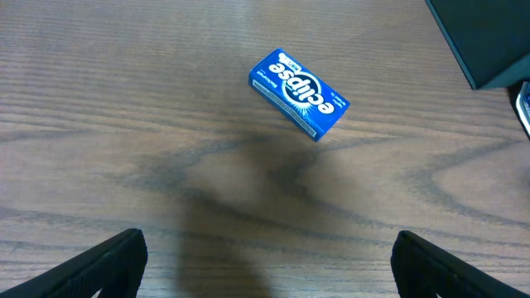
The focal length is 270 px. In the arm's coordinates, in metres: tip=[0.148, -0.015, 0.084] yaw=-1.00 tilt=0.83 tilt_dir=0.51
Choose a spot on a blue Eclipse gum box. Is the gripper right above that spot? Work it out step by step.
Blue Eclipse gum box: at (300, 93)
Where the gripper would land: (255, 249)
Error right in the image ≈ 0.031 m
Error up in the image ≈ 0.113 m
Image right, in the arm's axes = (cos(yaw), sin(yaw)) = (cos(-1.00), sin(-1.00)) = (0.540, -0.841)
Image up, in the arm's axes = (-sin(yaw), cos(yaw)) = (0.841, 0.540)
Move = error right × image right + error up × image up = 0.031 × (0.540, -0.841) + 0.113 × (0.841, 0.540) = (0.112, 0.035) m
Target = tip + move = (0.148, -0.015) + (0.112, 0.035) = (0.260, 0.020) m
Distance to move = √(0.112² + 0.035²) = 0.117 m
Lined up (within 0.02 m)? 0.117 ≥ 0.02, so no
